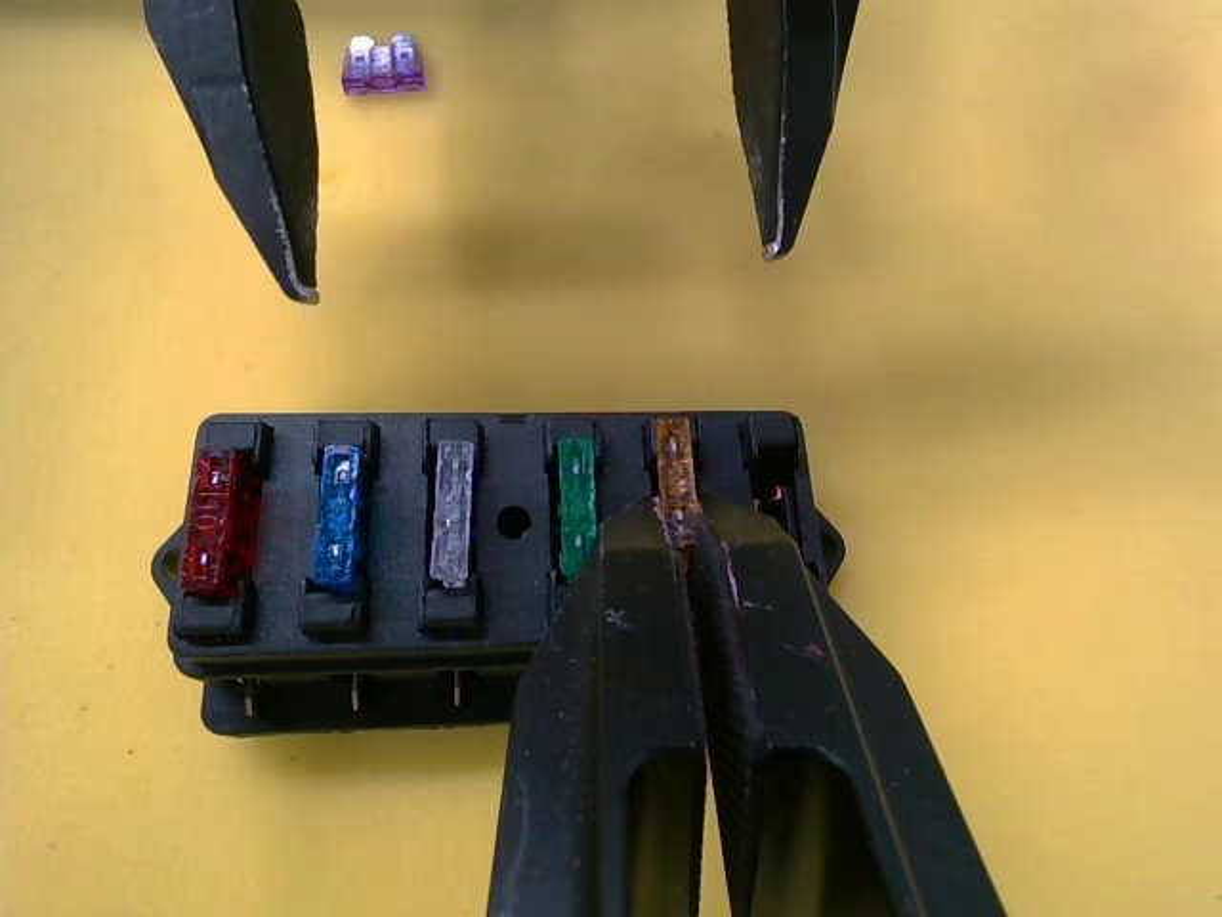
the purple fuse seen at x=375, y=67 z distance from camera:
16.4 cm
the purple fuse seen at x=375, y=67 / the green fuse seen at x=575, y=453 distance:
11.3 cm
object length the purple fuse seen at x=375, y=67:
1.6 cm
